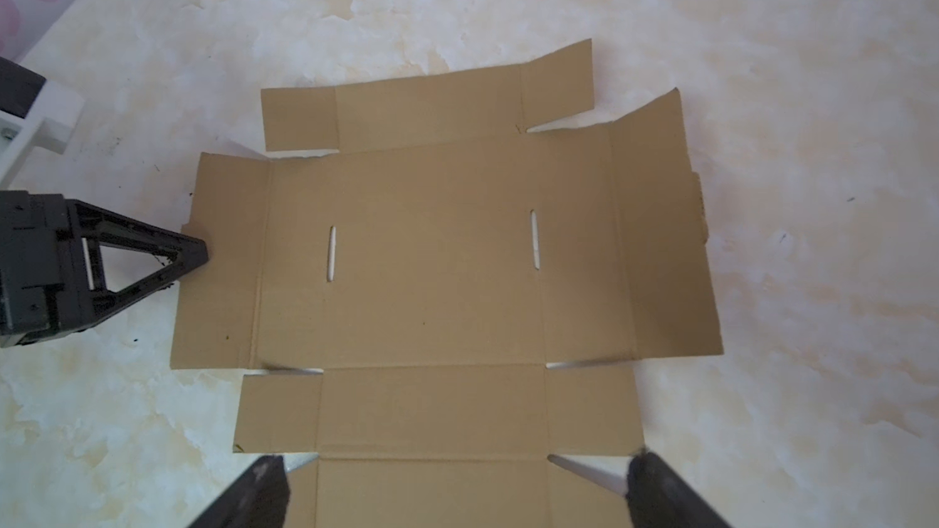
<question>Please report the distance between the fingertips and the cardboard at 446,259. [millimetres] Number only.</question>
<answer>203</answer>
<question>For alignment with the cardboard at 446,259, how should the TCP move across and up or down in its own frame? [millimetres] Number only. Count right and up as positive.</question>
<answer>(-6, -56)</answer>
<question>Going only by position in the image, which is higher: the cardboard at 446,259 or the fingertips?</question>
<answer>the cardboard at 446,259</answer>
